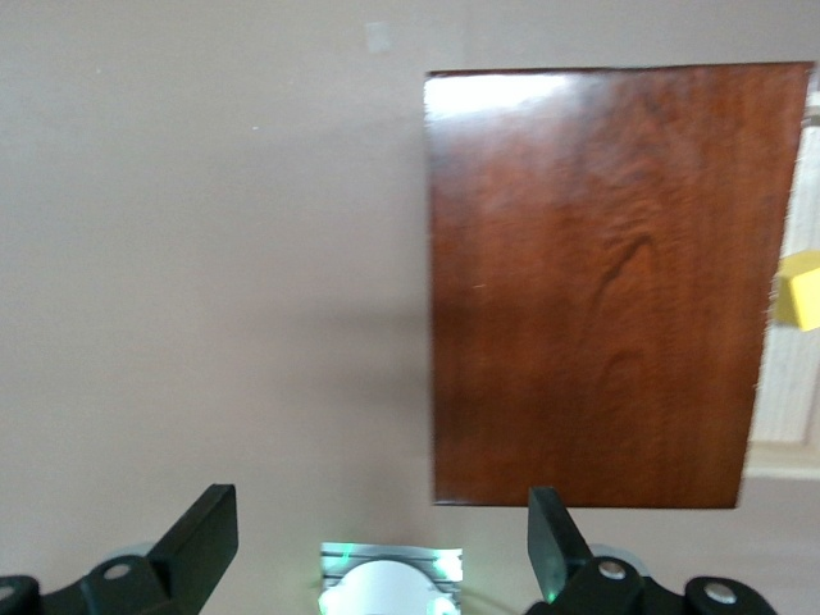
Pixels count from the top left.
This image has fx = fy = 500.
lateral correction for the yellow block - right by 32.5 cm
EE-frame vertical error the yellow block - up by 7.1 cm
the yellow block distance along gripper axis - 24.6 cm
